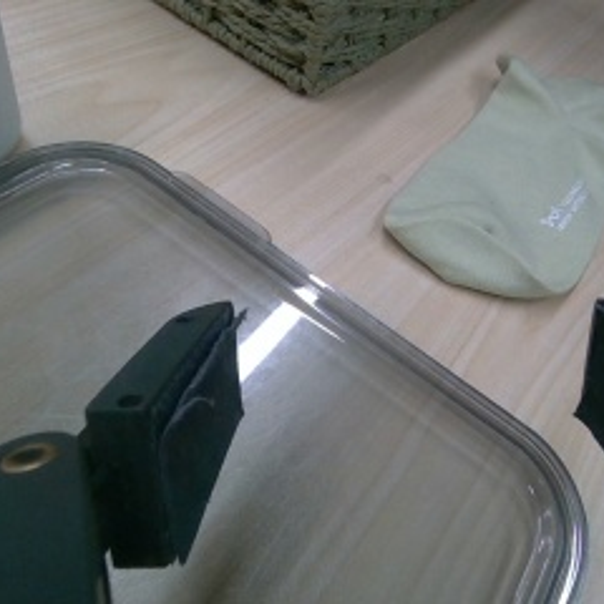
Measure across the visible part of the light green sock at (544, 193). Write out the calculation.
Physical size ≈ 7.5 cm
Edges: (461, 132), (599, 233)
Apparent size = √((599 − 461)² + (233 − 132)²) = 171 px
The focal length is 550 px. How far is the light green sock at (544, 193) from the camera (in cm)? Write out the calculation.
Depth = focal length × physical size / apparent size = 550 × 7.5 / 171 = 24.1 cm
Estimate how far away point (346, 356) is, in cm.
16.6
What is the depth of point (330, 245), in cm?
19.2
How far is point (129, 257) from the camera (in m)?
0.167
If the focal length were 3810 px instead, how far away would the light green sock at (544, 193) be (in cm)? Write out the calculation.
Depth = focal length × physical size / apparent size = 3810 × 7.5 / 171 = 167.1 cm
